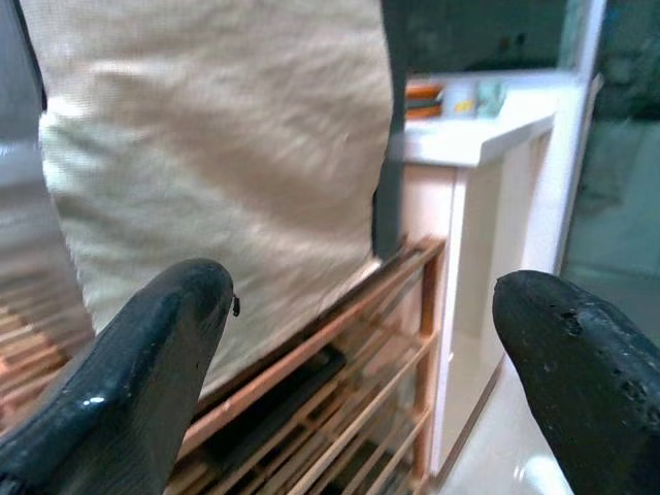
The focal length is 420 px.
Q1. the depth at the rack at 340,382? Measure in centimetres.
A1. Approximately 68.5 centimeters.

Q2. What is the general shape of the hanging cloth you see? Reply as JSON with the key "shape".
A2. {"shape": "rectangular"}

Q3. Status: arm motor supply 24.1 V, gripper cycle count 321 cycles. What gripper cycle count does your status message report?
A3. 321 cycles

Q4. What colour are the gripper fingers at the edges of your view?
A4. The gripper fingers are black.

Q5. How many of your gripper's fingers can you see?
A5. You can see two gripper fingers.

